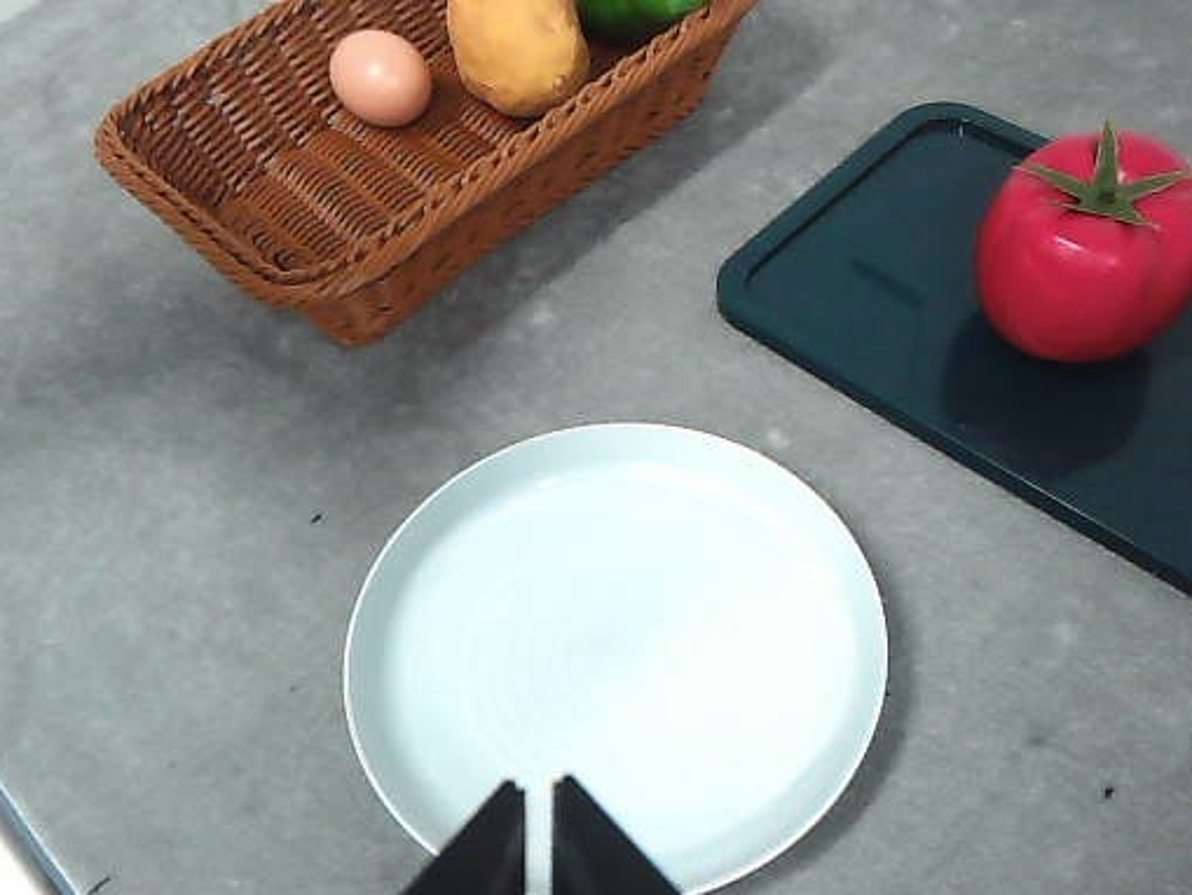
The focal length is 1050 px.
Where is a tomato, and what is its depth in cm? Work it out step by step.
Position in the image: (1094, 235)
Edges: (995, 197), (1190, 294)
Span in pixels = sqrt((1190 - 995)**2 + (294 - 197)**2) = 218 px
True span ~ 7.4 cm
Distance = focal length * true span / span in pixels = 1050 * 7.4 / 218 = 35.6 cm
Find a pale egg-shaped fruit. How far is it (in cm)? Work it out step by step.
Position in the image: (378, 71)
Edges: (331, 78), (429, 78)
Span in pixels = 429 - 331 = 98 px
True span ~ 4.9 cm
Distance = focal length * true span / span in pixels = 1050 * 4.9 / 98 = 52.5 cm
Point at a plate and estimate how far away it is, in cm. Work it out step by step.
Position in the image: (621, 607)
Edges: (346, 673), (886, 648)
Span in pixels = sqrt((886 - 346)**2 + (673 - 648)**2) = 541 px
True span ~ 18.4 cm
Distance = focal length * true span / span in pixels = 1050 * 18.4 / 541 = 35.7 cm
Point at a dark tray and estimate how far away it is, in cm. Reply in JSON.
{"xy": [1141, 446], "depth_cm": 38.3}
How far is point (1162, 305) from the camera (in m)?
0.37
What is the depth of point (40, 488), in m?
0.47
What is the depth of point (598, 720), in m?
0.36
